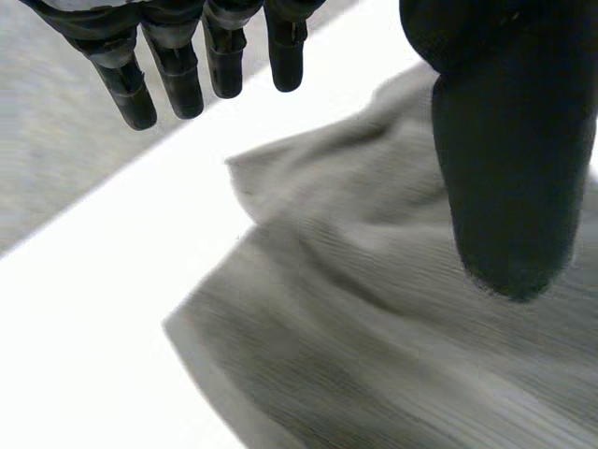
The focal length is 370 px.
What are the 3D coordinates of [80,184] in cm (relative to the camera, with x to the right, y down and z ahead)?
(-39.7, -7.8, 66.0)

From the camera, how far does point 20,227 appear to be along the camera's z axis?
62.7 cm

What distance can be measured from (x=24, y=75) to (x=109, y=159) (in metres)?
0.17

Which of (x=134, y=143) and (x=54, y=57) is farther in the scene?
(x=134, y=143)

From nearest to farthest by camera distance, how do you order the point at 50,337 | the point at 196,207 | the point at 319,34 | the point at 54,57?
the point at 50,337
the point at 196,207
the point at 54,57
the point at 319,34

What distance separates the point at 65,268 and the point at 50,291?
3.9cm

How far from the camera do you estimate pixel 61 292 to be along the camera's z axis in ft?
1.41

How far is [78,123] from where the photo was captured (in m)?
0.63

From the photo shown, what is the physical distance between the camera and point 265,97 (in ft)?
2.10

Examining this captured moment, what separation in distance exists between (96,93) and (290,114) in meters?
0.36

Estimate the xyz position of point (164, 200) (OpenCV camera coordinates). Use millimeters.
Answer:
(-186, -37, 504)

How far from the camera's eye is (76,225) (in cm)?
57.1

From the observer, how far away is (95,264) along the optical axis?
44.6 centimetres

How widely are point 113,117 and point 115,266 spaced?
14.16 inches

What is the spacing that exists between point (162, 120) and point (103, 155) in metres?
0.13

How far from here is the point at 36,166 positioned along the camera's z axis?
61.5 cm

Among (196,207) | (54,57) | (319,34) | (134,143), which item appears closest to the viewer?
(196,207)

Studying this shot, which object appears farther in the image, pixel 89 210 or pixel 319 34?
pixel 319 34

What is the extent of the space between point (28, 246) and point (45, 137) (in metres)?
0.18

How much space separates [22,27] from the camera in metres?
0.55

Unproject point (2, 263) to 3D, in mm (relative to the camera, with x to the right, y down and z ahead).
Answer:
(-484, 58, 591)

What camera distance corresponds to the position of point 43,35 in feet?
1.86

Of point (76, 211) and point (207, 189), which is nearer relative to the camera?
point (207, 189)
